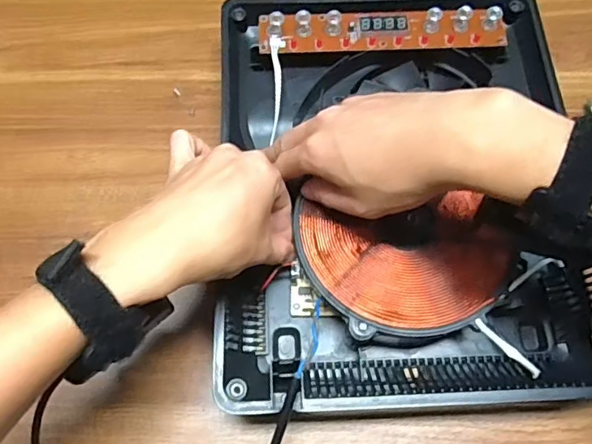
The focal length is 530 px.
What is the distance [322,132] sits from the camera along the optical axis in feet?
1.07

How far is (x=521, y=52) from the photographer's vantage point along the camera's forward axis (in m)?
0.46

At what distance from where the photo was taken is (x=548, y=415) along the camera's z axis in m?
0.38

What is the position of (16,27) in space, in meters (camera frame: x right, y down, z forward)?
(-0.275, -0.192, 0.516)

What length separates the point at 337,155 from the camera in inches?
12.50

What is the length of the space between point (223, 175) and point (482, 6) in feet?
0.97

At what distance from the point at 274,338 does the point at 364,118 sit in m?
0.17

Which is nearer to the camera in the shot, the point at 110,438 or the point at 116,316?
the point at 116,316

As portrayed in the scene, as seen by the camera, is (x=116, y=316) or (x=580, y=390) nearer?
(x=116, y=316)

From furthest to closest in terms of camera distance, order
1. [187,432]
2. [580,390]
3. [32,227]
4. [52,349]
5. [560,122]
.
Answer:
[32,227] > [187,432] > [580,390] > [560,122] > [52,349]

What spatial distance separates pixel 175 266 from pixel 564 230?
19.6 cm

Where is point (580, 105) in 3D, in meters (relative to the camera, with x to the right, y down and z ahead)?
(0.260, -0.107, 0.482)

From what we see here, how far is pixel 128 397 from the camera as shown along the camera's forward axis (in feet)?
1.26

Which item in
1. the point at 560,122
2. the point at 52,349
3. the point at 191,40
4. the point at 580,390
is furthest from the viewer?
the point at 191,40

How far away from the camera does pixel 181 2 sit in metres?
0.53

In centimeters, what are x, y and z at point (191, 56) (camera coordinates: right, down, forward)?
(-9.9, -15.7, 49.8)

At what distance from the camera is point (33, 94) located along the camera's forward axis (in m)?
0.48

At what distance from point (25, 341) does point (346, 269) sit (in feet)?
0.67

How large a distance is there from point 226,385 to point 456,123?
0.688ft

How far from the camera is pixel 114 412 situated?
14.99 inches

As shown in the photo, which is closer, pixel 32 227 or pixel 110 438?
pixel 110 438

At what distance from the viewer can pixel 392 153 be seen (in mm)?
297

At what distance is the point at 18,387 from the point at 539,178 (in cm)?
25.9
